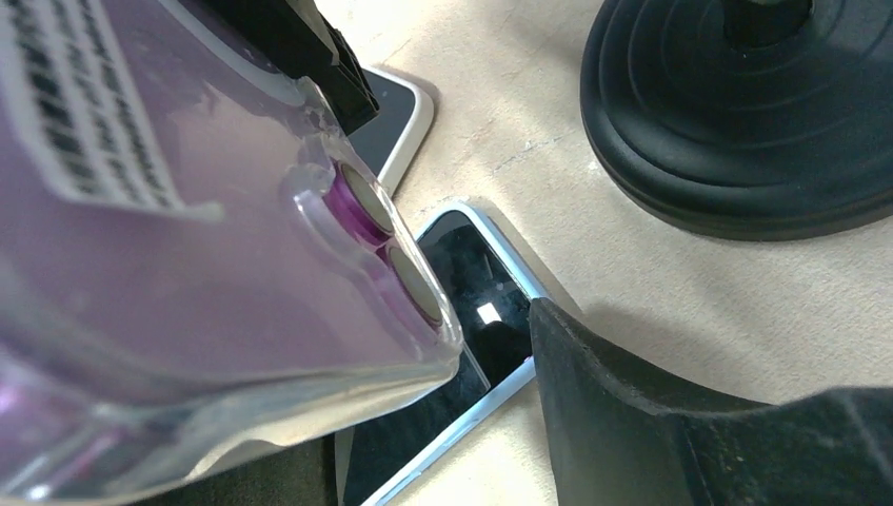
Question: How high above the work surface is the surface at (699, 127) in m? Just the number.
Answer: 0.015

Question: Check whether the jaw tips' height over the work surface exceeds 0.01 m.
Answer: Yes.

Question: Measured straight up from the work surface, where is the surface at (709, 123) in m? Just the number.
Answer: 0.015

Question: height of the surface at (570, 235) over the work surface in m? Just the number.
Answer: 0.000

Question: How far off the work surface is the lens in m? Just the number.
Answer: 0.154

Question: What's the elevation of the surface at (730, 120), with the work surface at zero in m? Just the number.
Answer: 0.015

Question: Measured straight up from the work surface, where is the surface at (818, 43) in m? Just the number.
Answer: 0.016

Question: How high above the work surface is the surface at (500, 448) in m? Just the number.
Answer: 0.000

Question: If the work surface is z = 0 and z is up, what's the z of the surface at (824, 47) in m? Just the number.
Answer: 0.016

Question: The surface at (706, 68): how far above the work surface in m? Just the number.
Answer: 0.017

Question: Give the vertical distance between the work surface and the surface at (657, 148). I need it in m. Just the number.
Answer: 0.015

